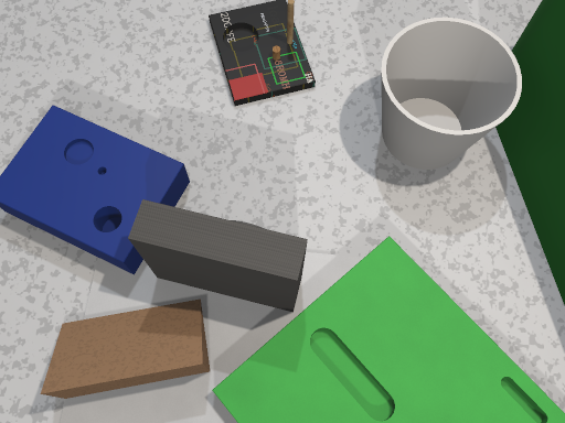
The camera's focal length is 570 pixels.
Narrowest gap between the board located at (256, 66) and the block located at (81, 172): 0.071m
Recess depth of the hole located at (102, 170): 0.007m
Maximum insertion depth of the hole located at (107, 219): 0.020m
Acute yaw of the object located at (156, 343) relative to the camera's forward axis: 78 deg
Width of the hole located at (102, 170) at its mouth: 0.006m
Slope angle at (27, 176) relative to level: 0 deg
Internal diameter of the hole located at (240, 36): 0.028m
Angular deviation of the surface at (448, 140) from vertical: 10 deg
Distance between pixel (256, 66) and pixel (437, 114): 0.143m
